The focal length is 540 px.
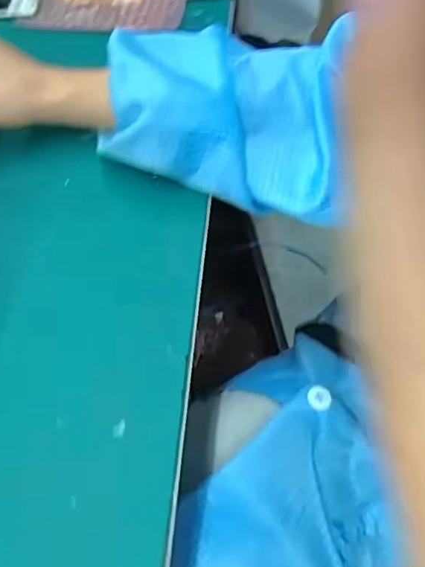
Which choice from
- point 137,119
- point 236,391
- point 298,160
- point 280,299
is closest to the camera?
point 137,119

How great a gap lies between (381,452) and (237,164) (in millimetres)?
256

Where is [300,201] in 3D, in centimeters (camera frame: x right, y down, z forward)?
(6.4, -6.2, 39.8)

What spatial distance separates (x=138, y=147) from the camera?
1.212ft

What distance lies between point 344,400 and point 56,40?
42.0cm

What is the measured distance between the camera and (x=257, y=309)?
1.03m

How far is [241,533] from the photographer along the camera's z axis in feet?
1.43

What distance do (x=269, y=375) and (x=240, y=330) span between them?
1.435ft

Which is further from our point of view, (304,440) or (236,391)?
(236,391)

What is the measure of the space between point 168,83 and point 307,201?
13.2 centimetres

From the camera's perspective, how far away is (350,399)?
489mm

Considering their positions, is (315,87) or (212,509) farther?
(212,509)

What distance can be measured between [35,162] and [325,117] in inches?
8.96

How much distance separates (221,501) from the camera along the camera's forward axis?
45.4 cm

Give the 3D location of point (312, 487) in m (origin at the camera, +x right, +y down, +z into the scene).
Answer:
(0.076, 0.154, 0.451)

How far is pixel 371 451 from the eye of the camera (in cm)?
46.3

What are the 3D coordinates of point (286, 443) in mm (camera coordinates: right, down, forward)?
(60, 129, 475)

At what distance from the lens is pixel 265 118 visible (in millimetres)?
399

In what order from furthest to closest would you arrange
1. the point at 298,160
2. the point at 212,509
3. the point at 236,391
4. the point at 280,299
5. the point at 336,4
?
the point at 336,4
the point at 280,299
the point at 236,391
the point at 212,509
the point at 298,160

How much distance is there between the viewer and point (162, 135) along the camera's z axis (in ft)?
1.20

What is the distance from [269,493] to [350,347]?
0.15 m

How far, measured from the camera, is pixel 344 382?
1.636 feet
